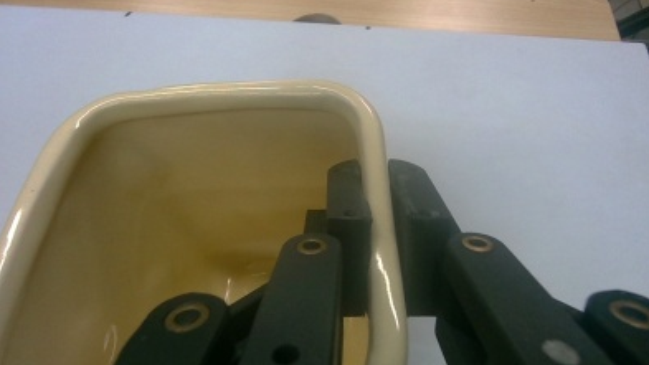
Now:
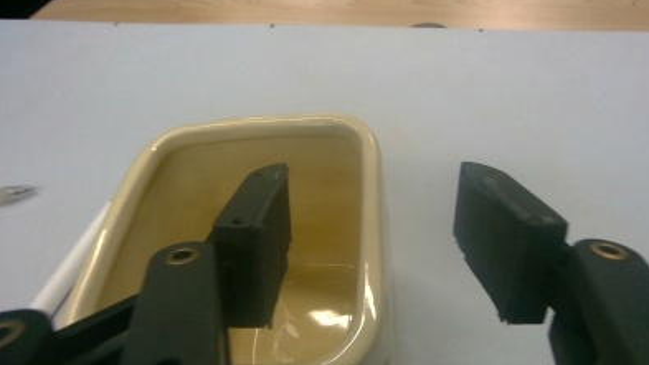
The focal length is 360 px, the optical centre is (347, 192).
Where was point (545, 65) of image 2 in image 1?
[434, 71]
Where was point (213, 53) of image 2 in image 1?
[54, 47]
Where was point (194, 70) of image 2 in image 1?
[24, 68]
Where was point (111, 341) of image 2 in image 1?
on the gripper
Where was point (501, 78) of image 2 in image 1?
[385, 87]
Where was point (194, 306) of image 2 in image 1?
on the gripper
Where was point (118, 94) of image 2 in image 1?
out of view
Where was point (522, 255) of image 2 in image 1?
on the gripper
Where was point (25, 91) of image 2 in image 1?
out of view
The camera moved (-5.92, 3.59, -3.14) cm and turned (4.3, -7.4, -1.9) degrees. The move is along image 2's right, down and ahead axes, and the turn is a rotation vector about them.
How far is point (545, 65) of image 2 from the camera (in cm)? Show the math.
In image 1: (434, 71)
Lens distortion: small
Without the rotation = (434, 71) rotated by (-4.3, 7.4, 1.9) degrees = (486, 100)
Shift in x = 486 - 545 = -59 px
Pixels from centre = 486 - 347 = 139 px
Depth = (focal length * move right - pixels from centre * move ahead) / shift = (360 * (-5.92) - 139 * (-3.14)) / (-59) = (-2131.2 - (-436.46)) / (-59) = -1694.74 / (-59) = 28.7 cm
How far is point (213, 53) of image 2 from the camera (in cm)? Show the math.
In image 1: (54, 47)
Lens distortion: small
Without the rotation = (54, 47) rotated by (-4.3, 7.4, 1.9) degrees = (134, 81)
Shift in x = 134 - 213 = -79 px
Pixels from centre = 134 - 347 = -213 px
Depth = (focal length * move right - pixels from centre * move ahead) / shift = (360 * (-5.92) - (-213) * (-3.14)) / (-79) = (-2131.2 - 668.82) / (-79) = -2800.02 / (-79) = 35.4 cm
